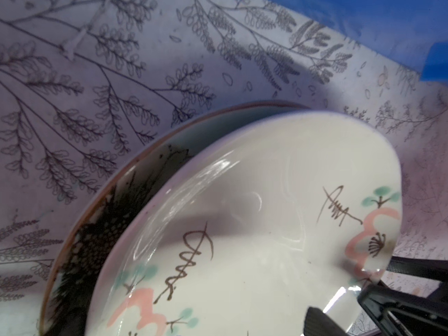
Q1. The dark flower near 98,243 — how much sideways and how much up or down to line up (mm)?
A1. Left by 38 millimeters, up by 29 millimeters

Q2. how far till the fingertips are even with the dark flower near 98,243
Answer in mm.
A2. ~11 millimeters

